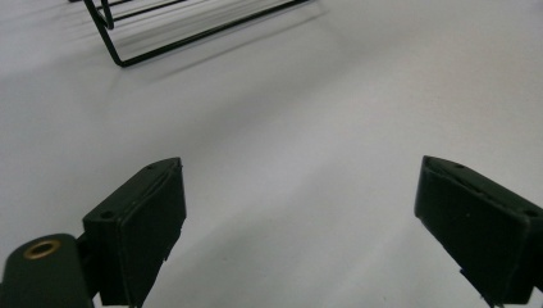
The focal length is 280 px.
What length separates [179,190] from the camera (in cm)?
8.6

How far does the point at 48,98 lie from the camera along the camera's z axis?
173 millimetres

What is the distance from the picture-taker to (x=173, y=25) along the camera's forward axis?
0.231 m

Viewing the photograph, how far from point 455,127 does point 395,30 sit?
0.116 meters

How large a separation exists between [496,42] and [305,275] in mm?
276

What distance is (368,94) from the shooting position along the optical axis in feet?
0.653

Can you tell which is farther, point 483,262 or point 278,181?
point 278,181

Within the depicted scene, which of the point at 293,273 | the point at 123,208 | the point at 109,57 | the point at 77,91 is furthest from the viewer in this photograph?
the point at 109,57

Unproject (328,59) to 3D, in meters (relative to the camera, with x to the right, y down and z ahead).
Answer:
(0.044, -0.074, 0.219)

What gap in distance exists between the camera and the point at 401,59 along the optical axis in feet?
0.744

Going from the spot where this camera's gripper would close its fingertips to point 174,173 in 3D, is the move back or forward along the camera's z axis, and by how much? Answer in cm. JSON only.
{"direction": "back", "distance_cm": 3.1}

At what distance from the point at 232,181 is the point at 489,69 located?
0.232 m

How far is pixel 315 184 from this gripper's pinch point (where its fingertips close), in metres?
0.043

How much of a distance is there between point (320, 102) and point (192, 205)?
0.108 meters

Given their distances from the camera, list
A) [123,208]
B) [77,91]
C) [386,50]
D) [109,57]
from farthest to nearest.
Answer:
[386,50], [109,57], [77,91], [123,208]

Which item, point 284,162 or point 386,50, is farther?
point 386,50

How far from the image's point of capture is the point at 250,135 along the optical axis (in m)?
0.170

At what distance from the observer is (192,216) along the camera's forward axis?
13.8 centimetres

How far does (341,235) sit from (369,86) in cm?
11.8

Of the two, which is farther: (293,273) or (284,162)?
(284,162)

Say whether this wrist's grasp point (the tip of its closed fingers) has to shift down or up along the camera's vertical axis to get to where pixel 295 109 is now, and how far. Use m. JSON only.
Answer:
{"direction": "up", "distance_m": 0.037}

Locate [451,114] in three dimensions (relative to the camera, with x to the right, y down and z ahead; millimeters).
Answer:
(125, -27, 193)

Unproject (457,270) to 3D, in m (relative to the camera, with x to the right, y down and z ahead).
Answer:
(0.089, 0.055, 0.132)

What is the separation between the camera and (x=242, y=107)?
0.599 feet

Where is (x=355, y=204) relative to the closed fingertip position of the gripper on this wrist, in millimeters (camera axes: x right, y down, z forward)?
(35, 19, 34)

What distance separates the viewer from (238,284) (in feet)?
0.398

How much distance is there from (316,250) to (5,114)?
194 mm
